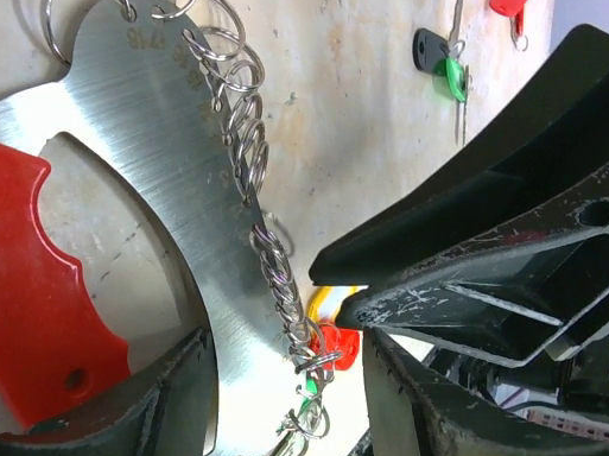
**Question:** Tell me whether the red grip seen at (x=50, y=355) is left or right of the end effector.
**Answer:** left

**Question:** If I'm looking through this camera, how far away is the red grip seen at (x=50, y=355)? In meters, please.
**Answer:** about 0.107 m

